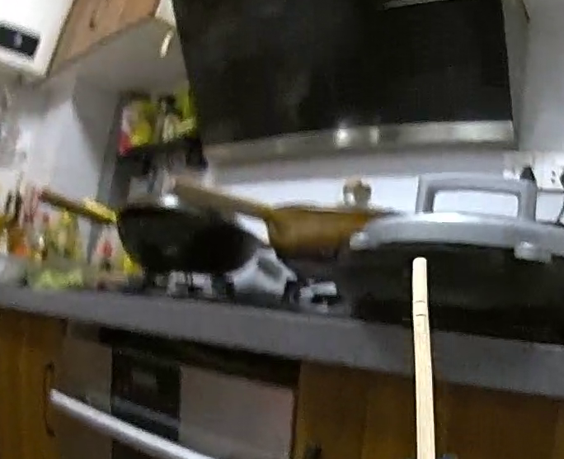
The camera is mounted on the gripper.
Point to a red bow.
not in frame

Can you see a lidded pot?
yes

